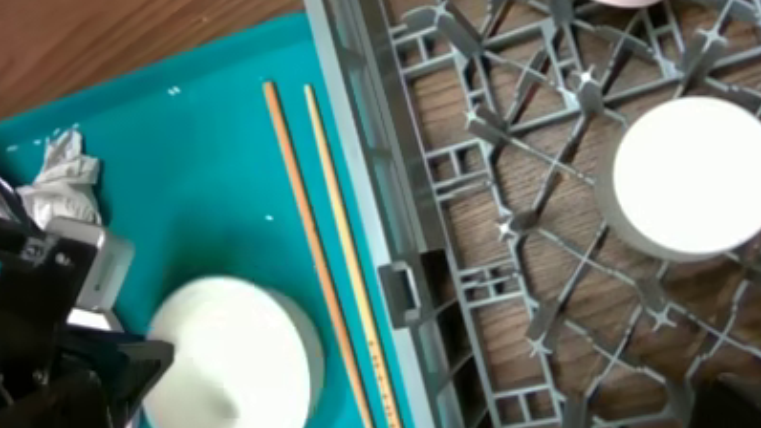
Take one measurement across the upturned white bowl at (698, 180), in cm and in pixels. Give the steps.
Actual span ~ 5.7 cm
Opposite edges: (633, 123), (750, 239)
Span in the image = sqrt((750 - 633)**2 + (239 - 123)**2) = 165 px
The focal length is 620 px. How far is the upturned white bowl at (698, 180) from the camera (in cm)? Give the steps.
Distance = focal length * actual span / span in the image = 620 * 5.7 / 165 = 21.4 cm
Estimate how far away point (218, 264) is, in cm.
42.7
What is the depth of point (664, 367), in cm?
33.1
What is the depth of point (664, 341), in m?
0.332
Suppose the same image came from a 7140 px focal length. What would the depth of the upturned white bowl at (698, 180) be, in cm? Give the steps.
Distance = focal length * actual span / span in the image = 7140 * 5.7 / 165 = 246.7 cm
